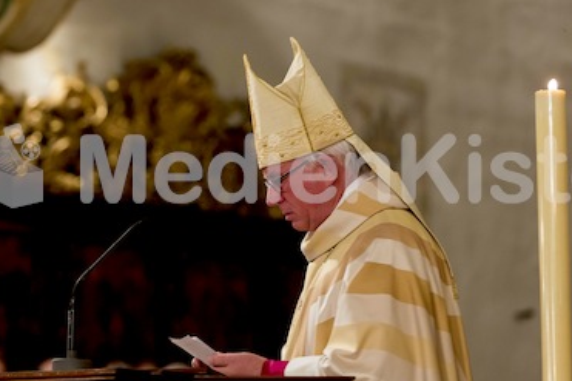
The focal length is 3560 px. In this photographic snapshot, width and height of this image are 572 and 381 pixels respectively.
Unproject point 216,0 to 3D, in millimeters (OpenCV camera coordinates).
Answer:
(-462, -1263, 23714)

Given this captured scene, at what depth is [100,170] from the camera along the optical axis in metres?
21.8

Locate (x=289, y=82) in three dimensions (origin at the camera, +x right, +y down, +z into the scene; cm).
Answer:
(1, -25, 841)

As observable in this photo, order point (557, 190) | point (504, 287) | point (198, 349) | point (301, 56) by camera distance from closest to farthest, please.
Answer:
point (557, 190), point (198, 349), point (301, 56), point (504, 287)

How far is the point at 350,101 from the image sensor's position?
25.8 meters

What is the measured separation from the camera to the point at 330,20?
25.5 metres

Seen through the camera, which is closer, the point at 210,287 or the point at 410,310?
the point at 410,310

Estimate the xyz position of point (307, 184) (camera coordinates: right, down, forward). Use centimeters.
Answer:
(5, -1, 837)

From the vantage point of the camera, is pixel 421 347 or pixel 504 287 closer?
pixel 421 347

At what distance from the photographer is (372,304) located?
295 inches

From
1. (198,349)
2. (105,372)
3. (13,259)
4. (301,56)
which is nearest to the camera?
(105,372)

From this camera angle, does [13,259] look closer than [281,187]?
No

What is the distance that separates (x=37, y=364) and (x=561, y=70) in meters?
9.58

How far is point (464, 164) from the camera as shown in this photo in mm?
27839

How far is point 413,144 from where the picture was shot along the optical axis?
26.9 m

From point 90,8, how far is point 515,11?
7.25 metres

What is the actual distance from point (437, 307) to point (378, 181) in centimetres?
76

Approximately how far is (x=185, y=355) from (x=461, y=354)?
51.0 feet

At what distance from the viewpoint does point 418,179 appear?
2753cm

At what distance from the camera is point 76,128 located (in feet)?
69.5

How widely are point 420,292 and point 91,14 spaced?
14481mm

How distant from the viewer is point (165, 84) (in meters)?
22.4

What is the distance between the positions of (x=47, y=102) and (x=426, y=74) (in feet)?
22.0
